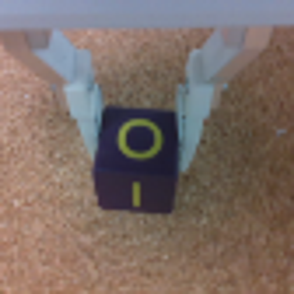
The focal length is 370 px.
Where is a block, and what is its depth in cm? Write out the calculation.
Position in the image: (134, 169)
Endpoints: (96, 161), (176, 161)
Apparent size = 176 - 96 = 80 px
True size: about 3.5 cm
Distance from the camera = focal length * true size / apparent size = 370 * 3.5 / 80 = 16.2 cm
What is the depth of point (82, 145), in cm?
22.6
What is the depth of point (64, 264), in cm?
19.4
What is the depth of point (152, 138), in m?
0.16
